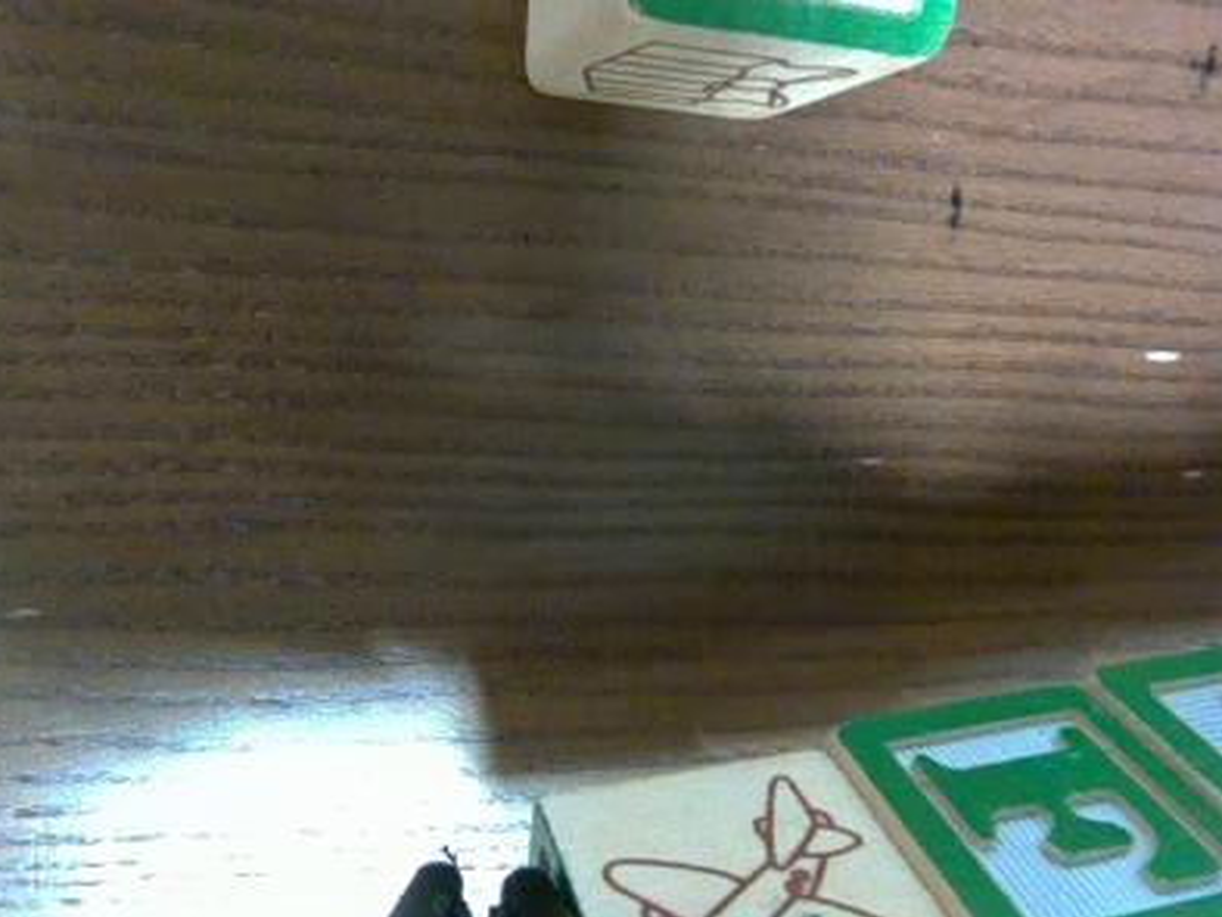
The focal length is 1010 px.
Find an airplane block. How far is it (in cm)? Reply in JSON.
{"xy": [738, 60], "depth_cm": 8.9}
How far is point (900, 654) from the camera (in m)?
0.134
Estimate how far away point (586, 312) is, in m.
0.114
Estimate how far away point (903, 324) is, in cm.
12.3
